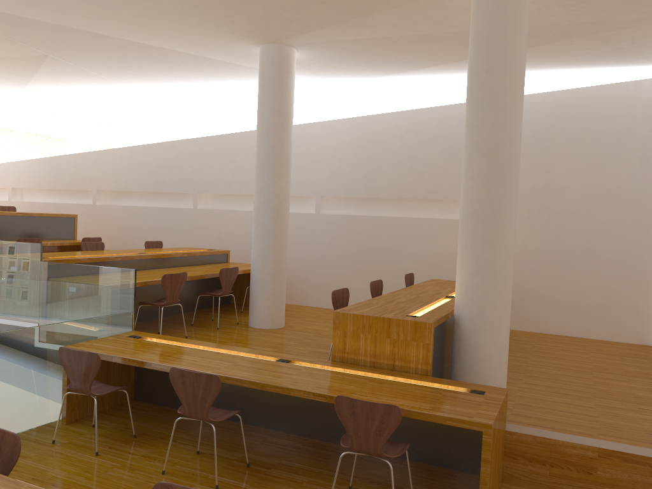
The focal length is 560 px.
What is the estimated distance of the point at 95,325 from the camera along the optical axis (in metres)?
4.66

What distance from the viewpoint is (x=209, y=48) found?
22.6 ft

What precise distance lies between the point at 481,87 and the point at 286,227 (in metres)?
3.07

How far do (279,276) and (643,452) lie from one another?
4095 mm

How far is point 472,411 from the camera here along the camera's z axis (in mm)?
3235

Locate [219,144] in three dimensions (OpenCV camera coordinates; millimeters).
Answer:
(-1697, -1596, 8984)

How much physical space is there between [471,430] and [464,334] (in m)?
0.76

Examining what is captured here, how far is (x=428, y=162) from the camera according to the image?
7623mm

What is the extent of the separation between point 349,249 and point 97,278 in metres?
3.84

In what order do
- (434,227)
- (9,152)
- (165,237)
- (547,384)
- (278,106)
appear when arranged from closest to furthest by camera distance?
(547,384), (278,106), (434,227), (165,237), (9,152)

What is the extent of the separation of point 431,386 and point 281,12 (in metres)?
3.75

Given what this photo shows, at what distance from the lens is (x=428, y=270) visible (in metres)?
7.65

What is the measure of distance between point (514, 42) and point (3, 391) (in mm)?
4453

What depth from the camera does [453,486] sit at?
3612mm

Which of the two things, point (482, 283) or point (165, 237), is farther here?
point (165, 237)

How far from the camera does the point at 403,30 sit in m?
5.65

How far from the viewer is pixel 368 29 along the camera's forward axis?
569 centimetres

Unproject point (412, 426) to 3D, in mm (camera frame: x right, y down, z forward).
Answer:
(606, 1281, 3965)

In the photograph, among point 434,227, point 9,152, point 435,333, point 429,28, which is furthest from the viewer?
point 9,152

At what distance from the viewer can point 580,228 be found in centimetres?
689

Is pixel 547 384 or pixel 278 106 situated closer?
pixel 547 384

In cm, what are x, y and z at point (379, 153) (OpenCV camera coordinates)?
(74, -127, 790)

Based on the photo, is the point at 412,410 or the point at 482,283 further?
the point at 482,283
